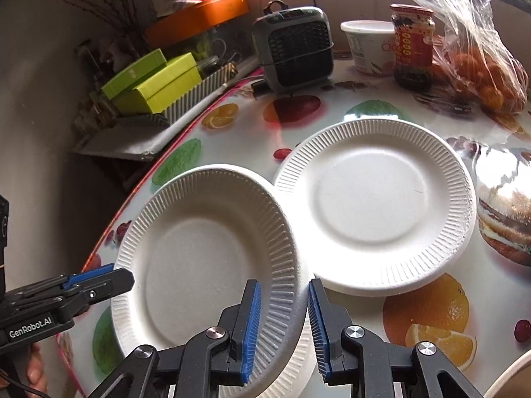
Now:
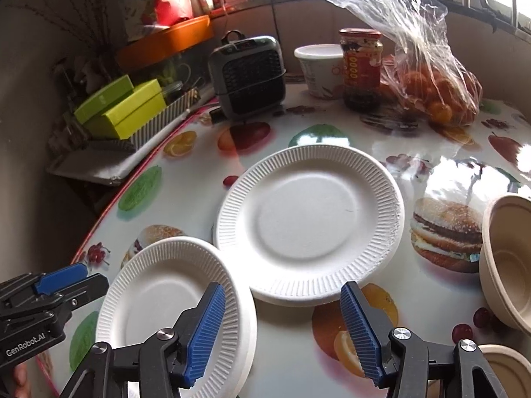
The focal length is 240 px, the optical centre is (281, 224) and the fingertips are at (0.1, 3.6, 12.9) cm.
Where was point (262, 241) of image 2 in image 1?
[325, 220]
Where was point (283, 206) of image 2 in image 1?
[345, 183]
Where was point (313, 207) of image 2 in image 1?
[380, 185]
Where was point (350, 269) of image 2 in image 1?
[425, 255]
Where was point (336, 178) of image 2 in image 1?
[401, 155]
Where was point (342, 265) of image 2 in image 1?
[415, 250]
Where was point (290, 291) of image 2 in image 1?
[360, 278]
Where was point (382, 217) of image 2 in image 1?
[454, 201]
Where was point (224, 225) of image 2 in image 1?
[280, 201]
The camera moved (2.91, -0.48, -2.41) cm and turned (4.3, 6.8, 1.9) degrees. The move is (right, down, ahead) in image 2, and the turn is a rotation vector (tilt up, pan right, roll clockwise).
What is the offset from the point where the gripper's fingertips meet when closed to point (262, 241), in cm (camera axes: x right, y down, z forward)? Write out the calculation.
Match in image 1: (325, 220)
Lens distortion: small
Without the rotation = (325, 220) rotated by (-4.3, -6.8, -1.9) degrees = (296, 237)
Parallax in x = 296 − 262 = 34 px
Pixels from centre = 296 − 281 = 15 px
Depth = (focal length × move right − pixels from centre × move ahead) ÷ parallax = (240 × 2.91 − 15 × (-2.41)) ÷ 34 = (698.4 − (-36.15)) ÷ 34 = 734.55 ÷ 34 = 21.6 cm
Right of the camera = (x − centre x) × depth ÷ focal length = (262 − 281) × 21.6 ÷ 240 = -1.7 cm
Down from the camera = (y − centre y) × depth ÷ focal length = (241 − 224) × 21.6 ÷ 240 = 1.5 cm
From the fingertips = (right, down, depth) − fingertips = (-1.7, 1.5, 21.6) − (0.1, 3.6, 12.9) = (-1.8, -2.1, 8.7) cm
Between the fingers? no
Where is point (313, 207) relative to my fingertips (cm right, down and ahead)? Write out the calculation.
Match in image 1: (380, 185)
Lens distortion: too large to triangulate
Depth by eye ≈ 22.3 cm
Right of the camera = (x − centre x) × depth ÷ focal length = (313 − 281) × 22.3 ÷ 240 = 3.0 cm
Down from the camera = (y − centre y) × depth ÷ focal length = (207 − 224) × 22.3 ÷ 240 = -1.6 cm
From the fingertips = (right, down, depth) − fingertips = (3.0, -1.6, 22.3) − (0.1, 3.6, 12.9) = (2.9, -5.2, 9.4) cm
Between the fingers? no
